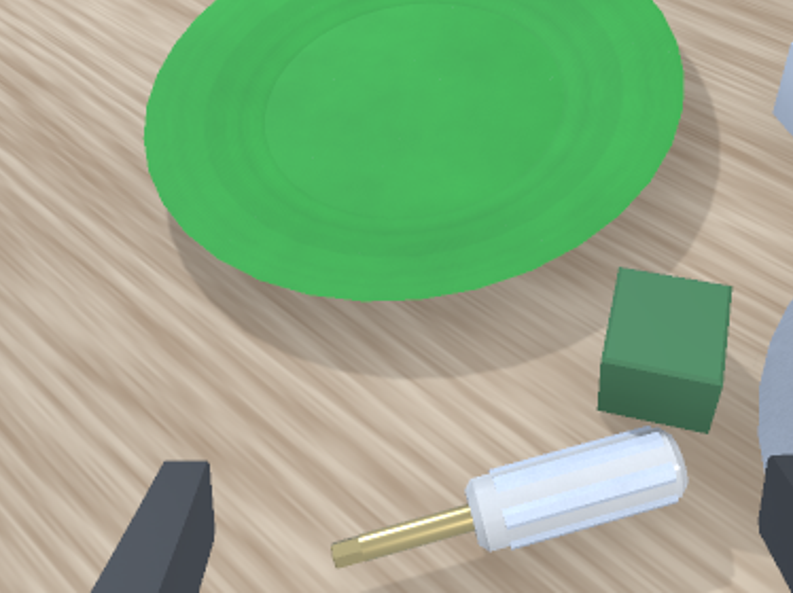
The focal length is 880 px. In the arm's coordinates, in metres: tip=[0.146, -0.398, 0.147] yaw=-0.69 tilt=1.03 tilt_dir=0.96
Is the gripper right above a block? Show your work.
Block: at (664, 350)
Going straight down, the gripper lands: below the picture
Error right in the picture ≈ 0.058 m
Error up in the picture ≈ 0.095 m
Picture right, in the arm's axes = (cos(yaw), sin(yaw)) = (cos(-0.69), sin(-0.69)) = (0.771, -0.637)
Picture up, in the arm's axes = (-sin(yaw), cos(yaw)) = (0.637, 0.771)
Move = error right × picture right + error up × picture up = 0.058 × (0.771, -0.637) + 0.095 × (0.637, 0.771) = (0.105, 0.036) m
New position = tip + move = (0.146, -0.398) + (0.105, 0.036) = (0.251, -0.362) m
Length of the move = √(0.105² + 0.036²) = 0.111 m
Lined up (within 0.02 m)? 0.111 ≥ 0.02, so no
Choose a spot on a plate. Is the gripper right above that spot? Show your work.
Plate: at (414, 111)
Going straight down, the gripper lands: below the picture
Error right in the picture ≈ -0.033 m
Error up in the picture ≈ 0.258 m
Picture right, in the arm's axes = (cos(yaw), sin(yaw)) = (cos(-0.69), sin(-0.69)) = (0.771, -0.637)
Picture up, in the arm's axes = (-sin(yaw), cos(yaw)) = (0.637, 0.771)
Move = error right × picture right + error up × picture up = -0.033 × (0.771, -0.637) + 0.258 × (0.637, 0.771) = (0.139, 0.220) m
New position = tip + move = (0.146, -0.398) + (0.139, 0.220) = (0.285, -0.178) m
Length of the move = √(0.139² + 0.220²) = 0.260 m
Lined up (within 0.02 m)? 0.260 ≥ 0.02, so no
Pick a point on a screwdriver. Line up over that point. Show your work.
Screwdriver: at (543, 496)
Going straight down, the gripper lands: below the picture
Error right in the picture ≈ 0.012 m
Error up in the picture ≈ 0.053 m
Picture right, in the arm's axes = (cos(yaw), sin(yaw)) = (cos(-0.69), sin(-0.69)) = (0.771, -0.637)
Picture up, in the arm's axes = (-sin(yaw), cos(yaw)) = (0.637, 0.771)
Move = error right × picture right + error up × picture up = 0.012 × (0.771, -0.637) + 0.053 × (0.637, 0.771) = (0.043, 0.033) m
New position = tip + move = (0.146, -0.398) + (0.043, 0.033) = (0.189, -0.365) m
Length of the move = √(0.043² + 0.033²) = 0.054 m
Lined up before the move (within 0.02 m)? 0.054 ≥ 0.02, so no
